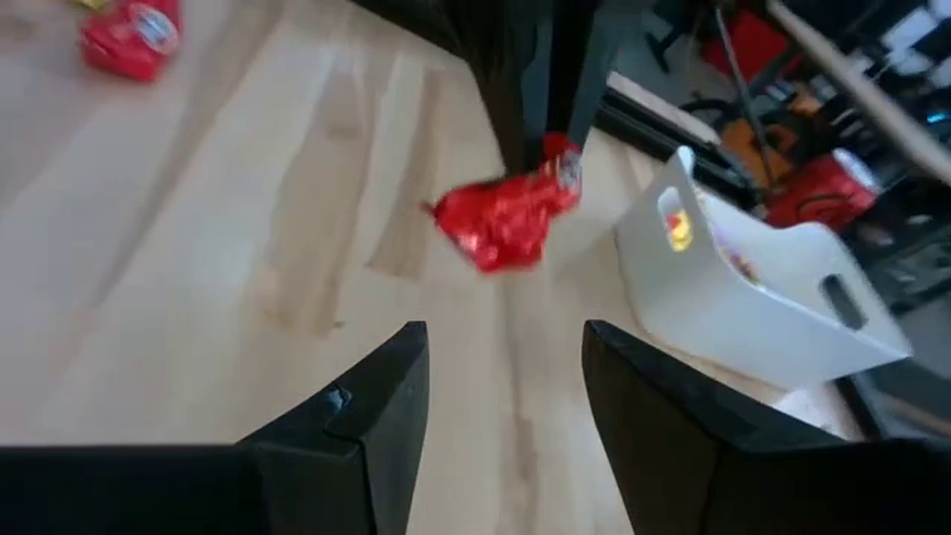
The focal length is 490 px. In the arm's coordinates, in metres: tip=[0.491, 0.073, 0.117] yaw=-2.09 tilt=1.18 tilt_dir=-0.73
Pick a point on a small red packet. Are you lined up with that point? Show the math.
Small red packet: pixel (494, 216)
Spot straight below the gripper: (359, 506)
Error right in the picture ≈ -0.011 m (as if seen from straight overhead; perspective puts the point's pixel right of the landing spot)
Error up in the picture ≈ 0.026 m
Picture right, in the arm's axes = (cos(yaw), sin(yaw)) = (cos(-2.09), sin(-2.09)) = (-0.496, -0.868)
Picture up, in the arm's axes = (-sin(yaw), cos(yaw)) = (0.868, -0.496)
Move = error right * picture right + error up * picture up = -0.011 * (-0.496, -0.868) + 0.026 * (0.868, -0.496) = (0.028, -0.003) m
Target = tip + move = (0.491, 0.073) + (0.028, -0.003) = (0.519, 0.070) m
Distance to move = sqrt(0.028^2 + (-0.003)^2) = 0.028 m
Lined up (within 0.02 m)? 0.028 >= 0.02, so no
